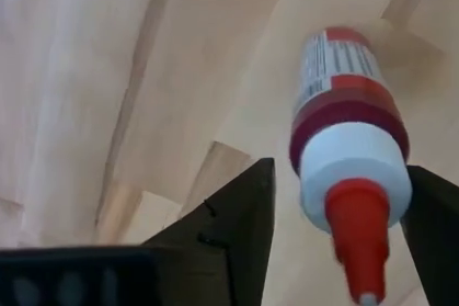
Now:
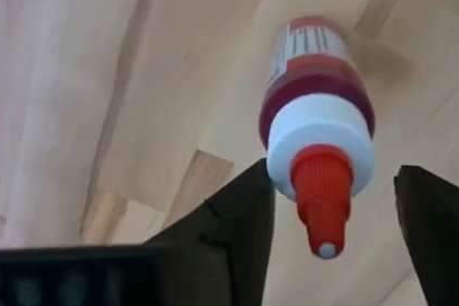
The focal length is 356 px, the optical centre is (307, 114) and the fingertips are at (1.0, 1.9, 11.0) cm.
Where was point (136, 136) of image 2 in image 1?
[152, 127]
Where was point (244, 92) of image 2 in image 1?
[265, 87]
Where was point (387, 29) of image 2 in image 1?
[417, 17]
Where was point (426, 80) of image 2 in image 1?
[457, 72]
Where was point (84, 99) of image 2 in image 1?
[100, 89]
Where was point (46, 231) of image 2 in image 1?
[62, 222]
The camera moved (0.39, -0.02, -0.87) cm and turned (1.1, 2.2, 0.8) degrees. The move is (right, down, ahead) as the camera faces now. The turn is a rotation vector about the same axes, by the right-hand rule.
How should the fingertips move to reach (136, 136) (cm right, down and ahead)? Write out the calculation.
Match in image 1: (152, 127)
Lens distortion: small
Without the rotation = (152, 127) rotated by (-1.1, -2.2, -0.8) degrees = (136, 136)
Shift in x = 136 − 136 = 0 px, too small to triangulate
Depth ≈ 19.4 cm
Right of the camera = (x − centre x) × depth / focal length = (136 − 307) × 19.4 / 356 = -9.3 cm
Down from the camera = (y − centre y) × depth / focal length = (136 − 114) × 19.4 / 356 = 1.2 cm
From the fingertips = (right, down, depth) − fingertips = (-9.3, 1.2, 19.4) − (1.0, 1.9, 11.0) = (-10.3, -0.7, 8.4) cm
Between the fingers? no
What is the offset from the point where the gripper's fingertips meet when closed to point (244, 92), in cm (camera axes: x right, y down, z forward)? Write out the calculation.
Match in image 1: (265, 87)
Lens distortion: small
Without the rotation = (265, 87) rotated by (-1.1, -2.2, -0.8) degrees = (251, 94)
Shift in x = 251 − 244 = 7 px, too small to triangulate
Depth ≈ 18.3 cm
Right of the camera = (x − centre x) × depth / focal length = (244 − 307) × 18.3 / 356 = -3.2 cm
Down from the camera = (y − centre y) × depth / focal length = (92 − 114) × 18.3 / 356 = -1.1 cm
From the fingertips = (right, down, depth) − fingertips = (-3.2, -1.1, 18.3) − (1.0, 1.9, 11.0) = (-4.2, -3.0, 7.3) cm
Between the fingers? no
